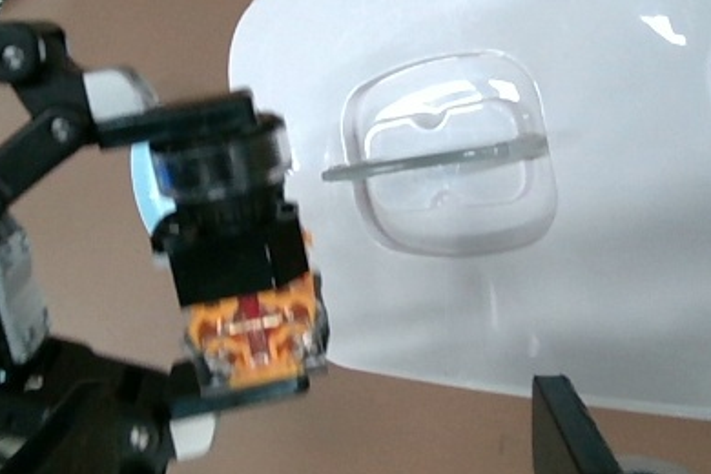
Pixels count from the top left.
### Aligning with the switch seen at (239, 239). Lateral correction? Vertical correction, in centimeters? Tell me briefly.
Adjust 2.4 centimetres to the left and 2.8 centimetres up.

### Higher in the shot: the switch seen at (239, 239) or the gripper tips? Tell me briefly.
The switch seen at (239, 239) is higher in the shot.

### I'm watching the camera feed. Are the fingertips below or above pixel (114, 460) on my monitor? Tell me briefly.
The fingertips appear above pixel (114, 460) in the photo.

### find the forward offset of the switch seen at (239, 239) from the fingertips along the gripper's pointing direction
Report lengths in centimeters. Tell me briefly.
3.1 centimetres more.

